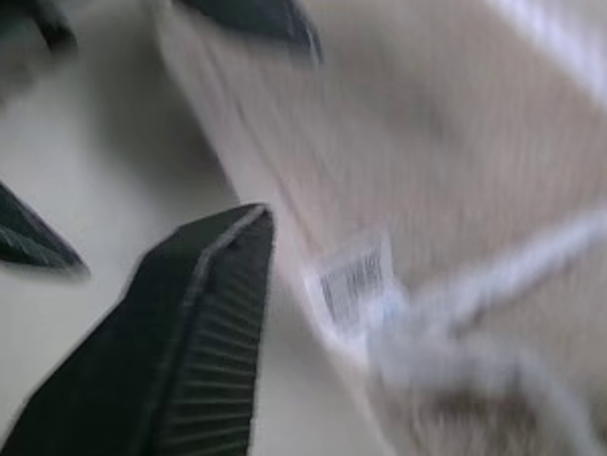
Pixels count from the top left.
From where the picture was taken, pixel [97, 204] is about 243 mm away.
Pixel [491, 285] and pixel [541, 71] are 79 mm apart.
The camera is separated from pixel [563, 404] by 161 mm.
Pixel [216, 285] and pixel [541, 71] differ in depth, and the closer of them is pixel [216, 285].
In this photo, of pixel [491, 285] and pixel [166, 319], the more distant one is pixel [491, 285].
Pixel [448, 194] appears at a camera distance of 203 mm.
